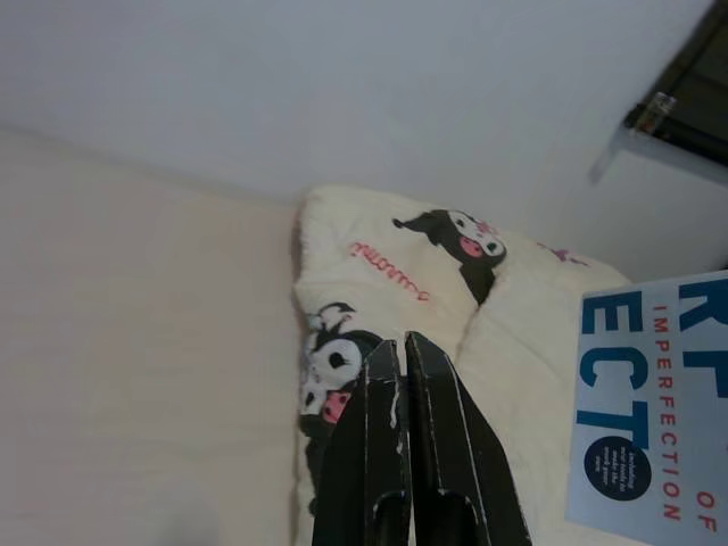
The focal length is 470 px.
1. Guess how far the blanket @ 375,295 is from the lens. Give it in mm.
I'd say 593 mm.
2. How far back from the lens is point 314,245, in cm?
I'd say 64.3 cm.
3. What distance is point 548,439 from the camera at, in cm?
Maybe 51.1 cm.
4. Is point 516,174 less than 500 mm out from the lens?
no
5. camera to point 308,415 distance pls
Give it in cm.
Looks like 46.6 cm.
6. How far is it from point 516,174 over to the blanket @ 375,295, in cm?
Somewhere around 43.2 cm.
